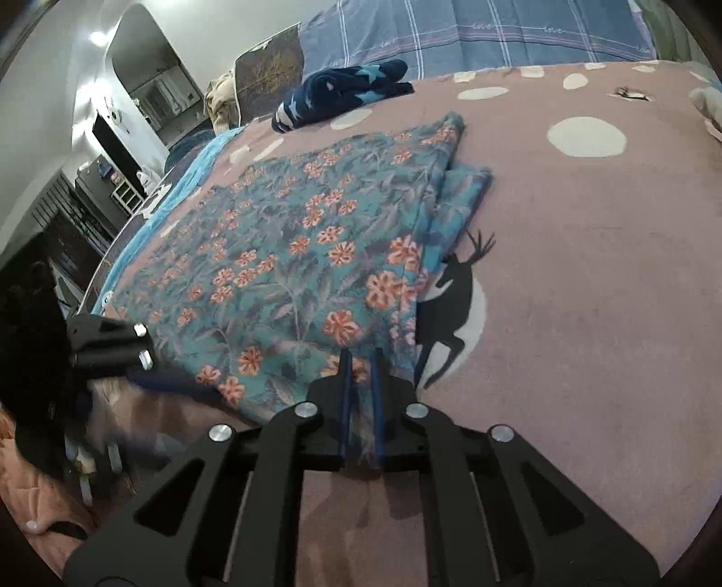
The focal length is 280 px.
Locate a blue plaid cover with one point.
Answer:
(496,35)

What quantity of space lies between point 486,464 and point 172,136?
14.208ft

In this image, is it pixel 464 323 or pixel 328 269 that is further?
pixel 328 269

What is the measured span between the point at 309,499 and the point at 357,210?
0.585ft

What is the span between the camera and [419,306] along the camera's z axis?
0.138 meters

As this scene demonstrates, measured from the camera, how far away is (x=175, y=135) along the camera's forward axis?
2759 millimetres

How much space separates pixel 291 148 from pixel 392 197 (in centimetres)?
31.7

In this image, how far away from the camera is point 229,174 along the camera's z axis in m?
0.527

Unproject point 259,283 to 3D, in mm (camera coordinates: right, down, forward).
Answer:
(-72, -2, 187)

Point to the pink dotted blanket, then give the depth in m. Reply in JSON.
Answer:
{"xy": [586, 280], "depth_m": 0.097}

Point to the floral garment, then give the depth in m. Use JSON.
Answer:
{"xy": [293, 252], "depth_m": 0.195}

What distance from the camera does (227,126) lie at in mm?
1234

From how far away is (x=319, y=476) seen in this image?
104 millimetres

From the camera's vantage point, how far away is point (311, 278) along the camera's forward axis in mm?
169

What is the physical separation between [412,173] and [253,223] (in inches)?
6.33

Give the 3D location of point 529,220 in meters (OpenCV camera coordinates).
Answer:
(0.094, -0.038, 0.132)

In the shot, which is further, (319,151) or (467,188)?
(319,151)

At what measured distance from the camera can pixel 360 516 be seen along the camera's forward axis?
0.087m

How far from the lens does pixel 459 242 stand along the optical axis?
0.149 metres

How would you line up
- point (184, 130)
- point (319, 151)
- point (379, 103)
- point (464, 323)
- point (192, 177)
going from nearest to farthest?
point (464, 323)
point (319, 151)
point (379, 103)
point (192, 177)
point (184, 130)
